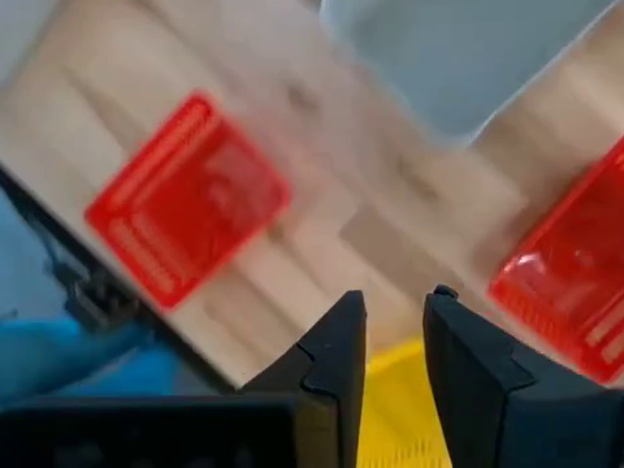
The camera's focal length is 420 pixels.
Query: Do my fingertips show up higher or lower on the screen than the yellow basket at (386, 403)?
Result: Higher.
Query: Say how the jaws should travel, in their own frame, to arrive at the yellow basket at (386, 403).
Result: 1.8 cm to the right; 22.4 cm down; 21.1 cm forward.
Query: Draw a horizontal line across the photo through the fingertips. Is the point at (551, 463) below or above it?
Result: Below.
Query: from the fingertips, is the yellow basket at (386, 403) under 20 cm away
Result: No.
